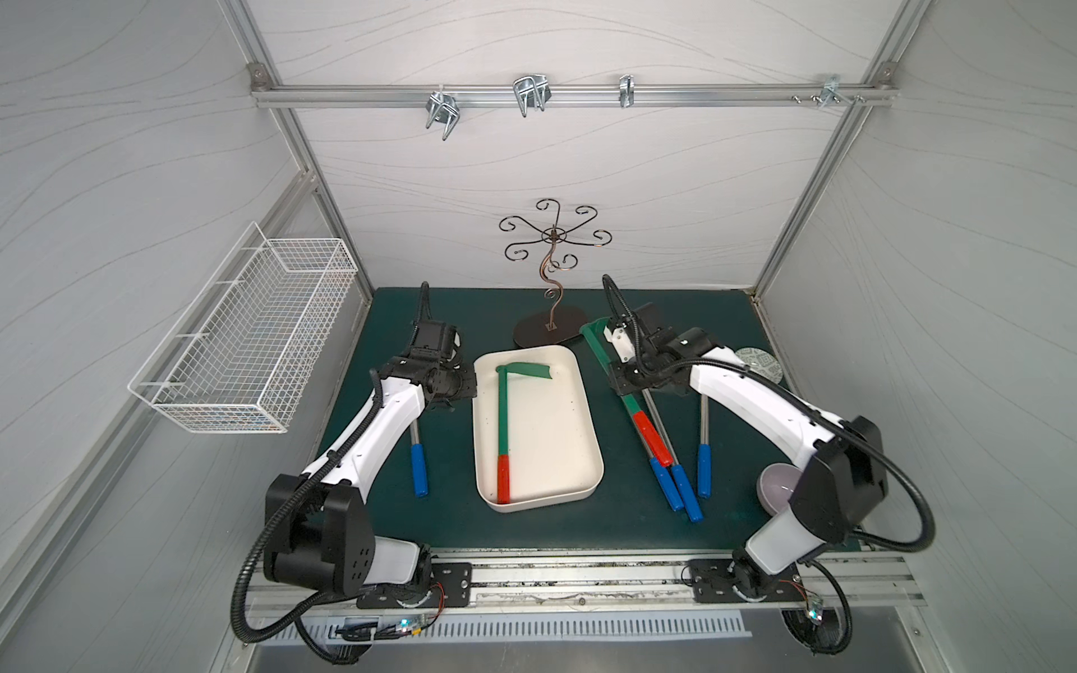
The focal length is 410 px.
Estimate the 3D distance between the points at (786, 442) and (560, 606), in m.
0.510
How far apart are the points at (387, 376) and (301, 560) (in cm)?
23.5
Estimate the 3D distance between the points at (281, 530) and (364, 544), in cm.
8.3
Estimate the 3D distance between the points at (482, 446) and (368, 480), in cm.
46.6
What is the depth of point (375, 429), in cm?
50.5
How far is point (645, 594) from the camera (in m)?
0.743
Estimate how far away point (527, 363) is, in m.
1.052
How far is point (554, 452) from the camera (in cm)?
90.9
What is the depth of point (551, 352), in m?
1.013
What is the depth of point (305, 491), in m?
0.408
